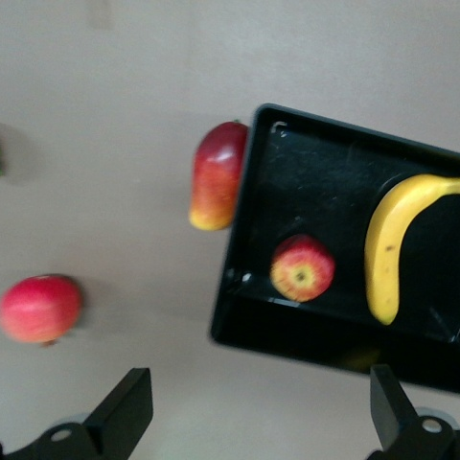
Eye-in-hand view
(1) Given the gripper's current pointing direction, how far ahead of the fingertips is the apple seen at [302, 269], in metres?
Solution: 0.231 metres
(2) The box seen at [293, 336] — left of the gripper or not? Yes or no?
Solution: no
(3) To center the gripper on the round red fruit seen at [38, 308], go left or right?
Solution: left
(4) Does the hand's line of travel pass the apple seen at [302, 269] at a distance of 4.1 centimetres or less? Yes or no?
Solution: yes
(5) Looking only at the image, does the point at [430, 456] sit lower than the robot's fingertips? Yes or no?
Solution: yes
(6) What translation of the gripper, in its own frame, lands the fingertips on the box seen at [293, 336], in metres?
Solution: right: 0.018 metres, down: 0.075 metres, forward: 0.248 metres
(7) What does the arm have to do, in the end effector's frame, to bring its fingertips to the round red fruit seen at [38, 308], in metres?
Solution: left: 0.267 metres, down: 0.042 metres, forward: 0.243 metres
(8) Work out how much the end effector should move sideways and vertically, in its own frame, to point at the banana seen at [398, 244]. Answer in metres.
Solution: right: 0.135 metres, up: 0.028 metres
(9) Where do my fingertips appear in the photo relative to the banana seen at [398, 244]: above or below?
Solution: below
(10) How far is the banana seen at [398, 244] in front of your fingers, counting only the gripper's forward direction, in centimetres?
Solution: 25.6 centimetres
